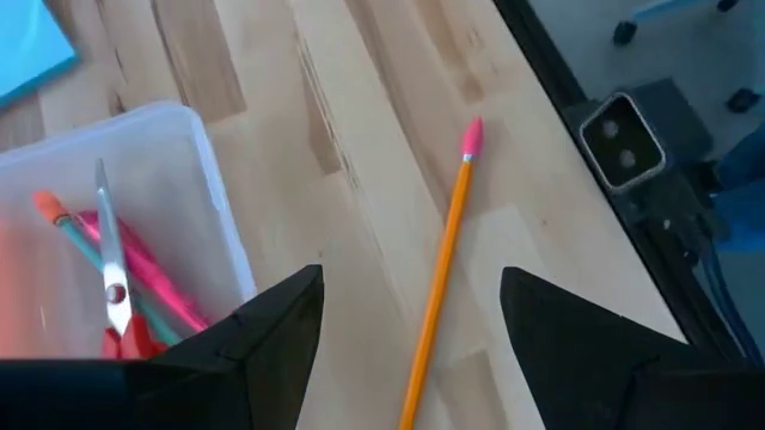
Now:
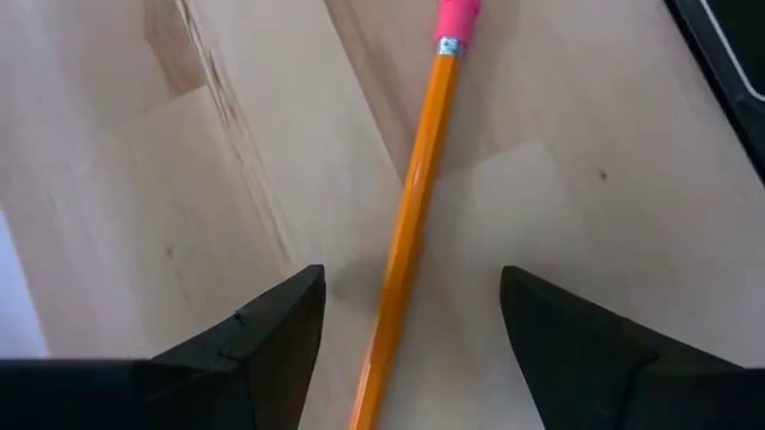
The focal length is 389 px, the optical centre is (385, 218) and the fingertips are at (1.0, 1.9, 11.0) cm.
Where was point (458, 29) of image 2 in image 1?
[472, 149]
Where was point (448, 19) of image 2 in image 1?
[467, 145]
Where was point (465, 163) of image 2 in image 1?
[477, 214]
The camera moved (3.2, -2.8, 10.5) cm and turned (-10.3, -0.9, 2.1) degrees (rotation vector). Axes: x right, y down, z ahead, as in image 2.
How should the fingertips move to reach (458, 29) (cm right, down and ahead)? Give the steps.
In image 1: (472, 149)
Lens distortion: small
Corrected for the turn = (472, 149) rotated by (10.3, 0.9, -2.1) degrees = (479, 70)
Parallax in y = 70 - 29 = 41 px
Pixels from centre = 70 - 218 = -148 px
Depth = (focal length * move down - pixels from centre * move ahead) / parallax = (389 * (-2.8) - (-148) * 10.5) / 41 = (-1089.2 - (-1554)) / 41 = 464.8 / 41 = 11.3 cm
Right of the camera = (x - centre x) * depth / focal length = (458 - 385) * 11.3 / 389 = 2.1 cm
Down from the camera = (y - centre y) * depth / focal length = (29 - 218) * 11.3 / 389 = -5.5 cm
Offset = (right, down, depth) - fingertips = (2.1, -5.5, 11.3) - (1.0, 1.9, 11.0) = (1.1, -7.4, 0.3) cm
Would the fingertips close on that exact spot? no
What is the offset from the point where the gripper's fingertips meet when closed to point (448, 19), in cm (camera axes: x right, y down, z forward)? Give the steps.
In image 1: (467, 145)
Lens distortion: small
Corrected for the turn = (467, 145) rotated by (10.3, 0.9, -2.1) degrees = (474, 66)
Parallax in y = 66 - 19 = 47 px
Pixels from centre = 66 - 218 = -152 px
Depth = (focal length * move down - pixels from centre * move ahead) / parallax = (389 * (-2.8) - (-152) * 10.5) / 47 = (-1089.2 - (-1596)) / 47 = 506.8 / 47 = 10.8 cm
Right of the camera = (x - centre x) * depth / focal length = (448 - 385) * 10.8 / 389 = 1.7 cm
Down from the camera = (y - centre y) * depth / focal length = (19 - 218) * 10.8 / 389 = -5.5 cm
Offset = (right, down, depth) - fingertips = (1.7, -5.5, 10.8) - (1.0, 1.9, 11.0) = (0.7, -7.4, -0.2) cm
Would the fingertips close on that exact spot? no
